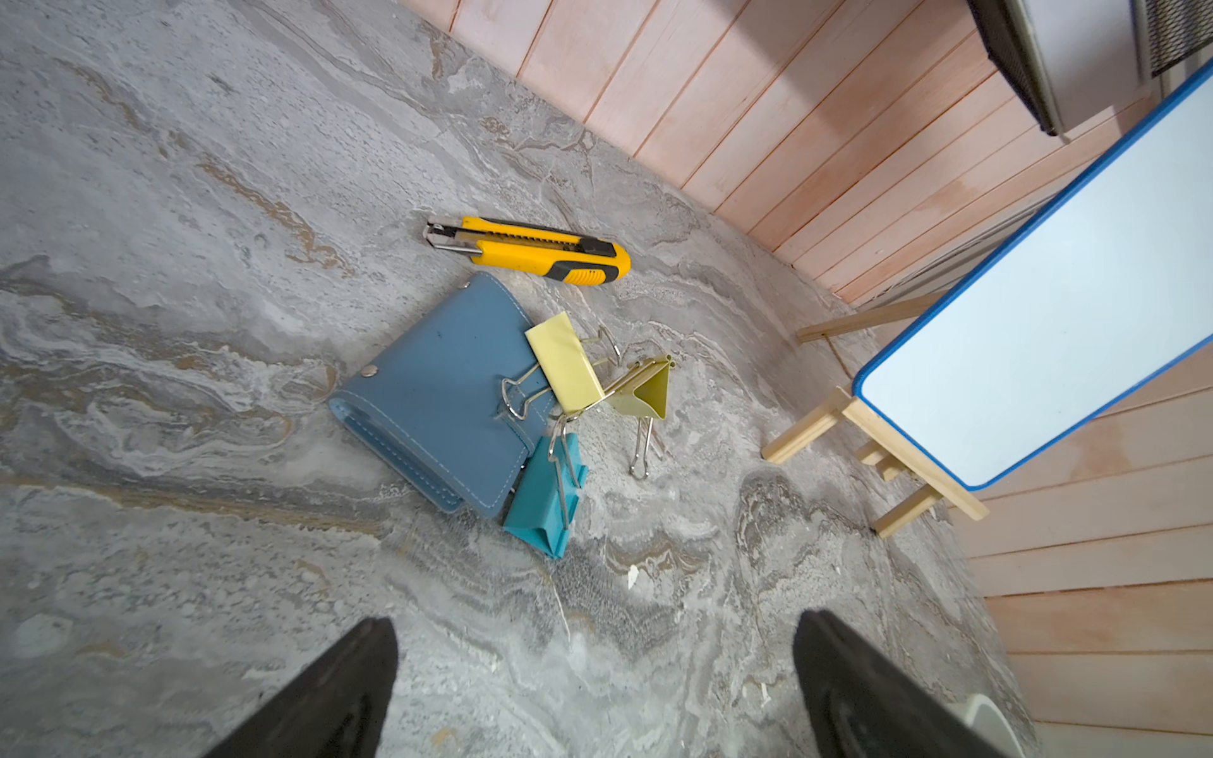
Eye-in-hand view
Query: Tell me how wide the yellow-and-black utility knife at column 545, row 251 is.
A. 0.3 cm B. 1.4 cm C. 3.1 cm D. 0.6 cm
Result: C. 3.1 cm
Query: How far away from the viewer does the yellow-and-black utility knife at column 545, row 251 sit?
A. 84.3 cm B. 47.8 cm C. 27.1 cm
Result: C. 27.1 cm
